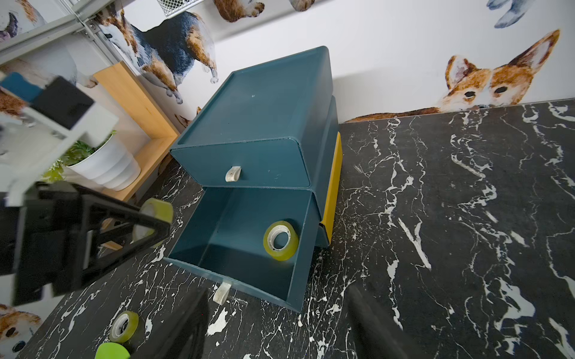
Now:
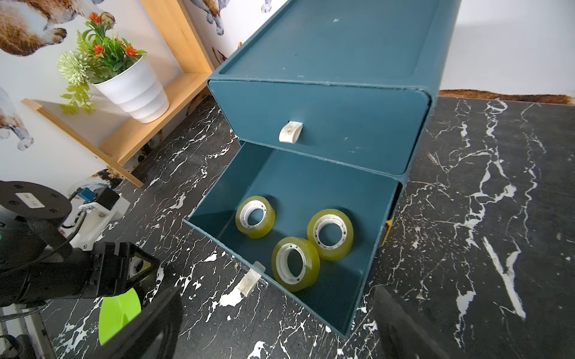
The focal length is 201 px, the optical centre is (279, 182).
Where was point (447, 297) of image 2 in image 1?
[381, 269]
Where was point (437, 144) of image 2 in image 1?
[360, 157]
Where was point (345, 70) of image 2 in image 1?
[255, 131]
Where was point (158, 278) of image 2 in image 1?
[147, 330]
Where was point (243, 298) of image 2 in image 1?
[227, 322]
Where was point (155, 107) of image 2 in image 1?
[128, 174]
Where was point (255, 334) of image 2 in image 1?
[242, 349]
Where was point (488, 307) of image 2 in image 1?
[407, 268]
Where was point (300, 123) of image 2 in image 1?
[239, 166]
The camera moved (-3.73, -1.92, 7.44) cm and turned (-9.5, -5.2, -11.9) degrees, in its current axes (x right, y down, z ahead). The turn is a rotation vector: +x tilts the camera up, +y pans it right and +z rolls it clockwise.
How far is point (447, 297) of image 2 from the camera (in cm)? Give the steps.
In image 1: (381, 269)
Lens distortion: small, but non-square pixels can throw off triangulation
Depth ~ 23.0 cm
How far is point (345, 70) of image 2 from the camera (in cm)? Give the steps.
In image 1: (255, 131)
Lens distortion: small, but non-square pixels can throw off triangulation
Depth ~ 14.1 cm
